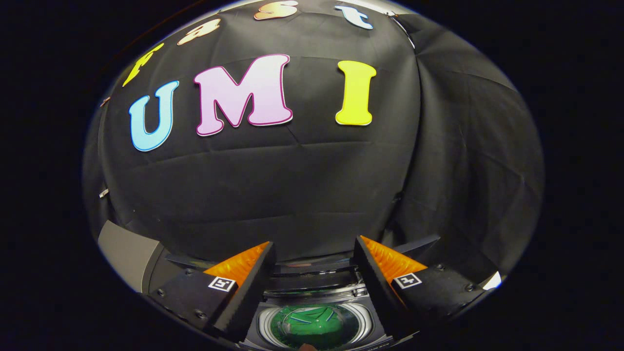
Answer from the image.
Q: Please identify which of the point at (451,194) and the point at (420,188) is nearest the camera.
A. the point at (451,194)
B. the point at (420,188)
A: A. the point at (451,194)
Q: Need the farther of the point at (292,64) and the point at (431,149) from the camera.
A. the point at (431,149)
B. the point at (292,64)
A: A. the point at (431,149)
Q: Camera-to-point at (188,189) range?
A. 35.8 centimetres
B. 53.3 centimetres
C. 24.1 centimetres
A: B. 53.3 centimetres
